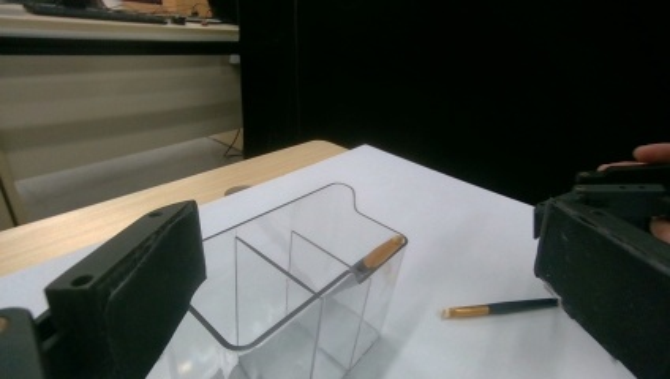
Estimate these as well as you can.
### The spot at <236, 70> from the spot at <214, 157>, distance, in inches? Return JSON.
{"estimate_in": 22.7}

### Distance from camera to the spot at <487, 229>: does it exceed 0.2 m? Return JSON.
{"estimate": true}

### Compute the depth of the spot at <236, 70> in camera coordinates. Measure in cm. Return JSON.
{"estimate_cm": 177.0}

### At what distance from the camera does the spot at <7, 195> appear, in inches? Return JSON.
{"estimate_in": 44.9}

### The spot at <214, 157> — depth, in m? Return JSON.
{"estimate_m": 2.095}

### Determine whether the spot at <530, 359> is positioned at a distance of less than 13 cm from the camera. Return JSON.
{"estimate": false}

